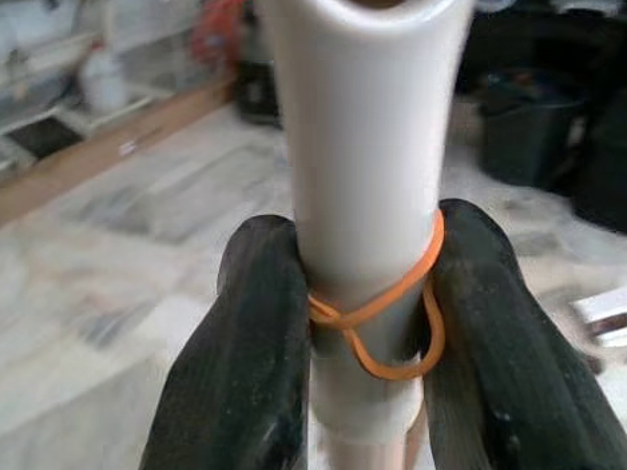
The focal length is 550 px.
Query: How far back from the lens is the spot at pixel column 340, row 192?
A. 7.0 cm
B. 4.8 cm
Result: A
Query: How do the spot at pixel column 566, row 347 and the spot at pixel column 126, row 381 compare, which is closer to the camera?
A. the spot at pixel column 566, row 347
B. the spot at pixel column 126, row 381
Result: A
Query: Which is the more faraway one, the spot at pixel column 372, row 227 or the spot at pixel column 47, row 373?
A. the spot at pixel column 47, row 373
B. the spot at pixel column 372, row 227
Result: A
Query: Where along the depth axis is the spot at pixel column 332, row 199, counting from the camera?
A. 7.1 cm
B. 11.6 cm
Result: A
Query: How far into the scene is the spot at pixel column 412, row 265, counting from the camera?
A. 7.6 cm
B. 1.7 cm
C. 3.6 cm
Result: A
Query: What's the length of the vector from the spot at pixel column 372, row 227 to the spot at pixel column 126, row 381?
A. 71.2 cm
B. 106.4 cm
C. 237.2 cm
D. 158.8 cm
Result: B
Query: Checking: how far is the spot at pixel column 340, row 192 from the spot at pixel column 412, row 265?
Result: 1.6 cm
